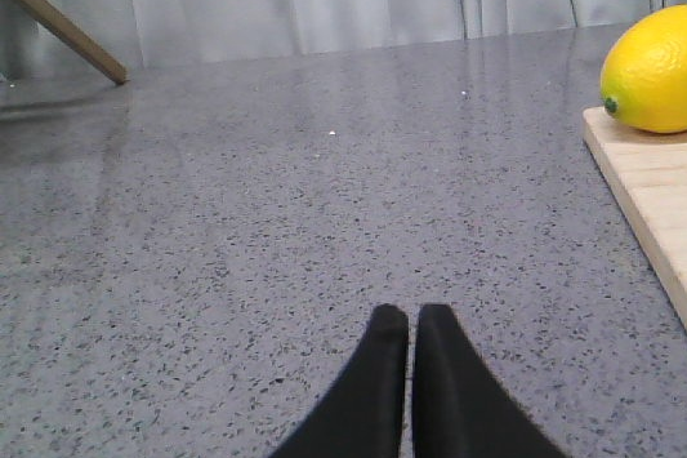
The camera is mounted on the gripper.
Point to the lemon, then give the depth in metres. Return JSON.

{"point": [676, 67], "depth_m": 0.33}

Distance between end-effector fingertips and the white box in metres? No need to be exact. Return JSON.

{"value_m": null}

